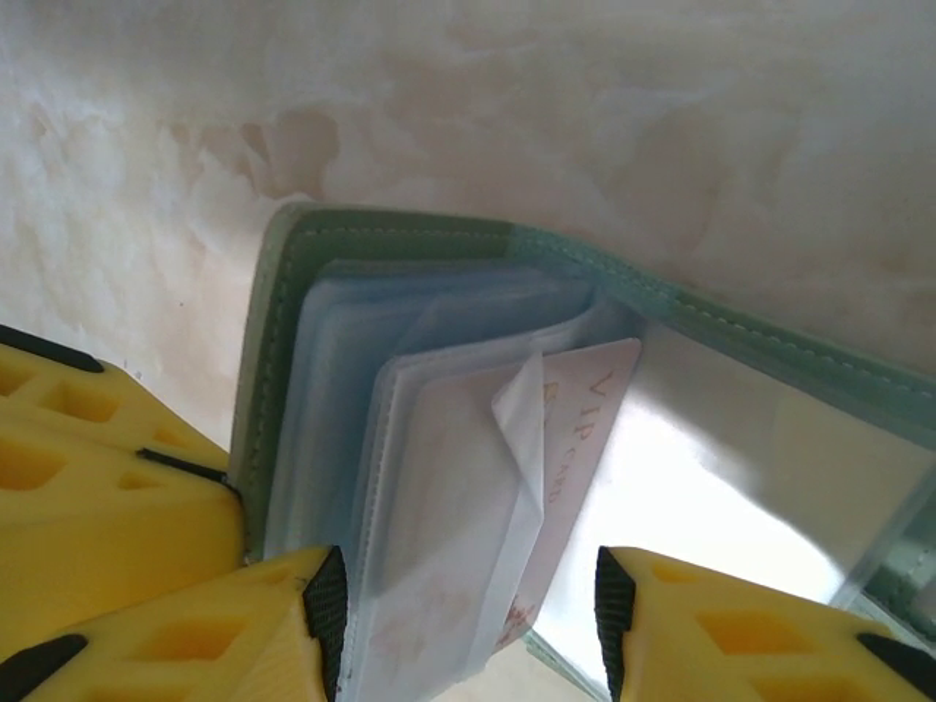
- Estimate the sideways and vertical offset of the pale inner pockets near (338, 367) from the gripper's line of sight.
A. left: 0.02 m; up: 0.04 m B. left: 0.02 m; down: 0.04 m
- A. left: 0.02 m; up: 0.04 m
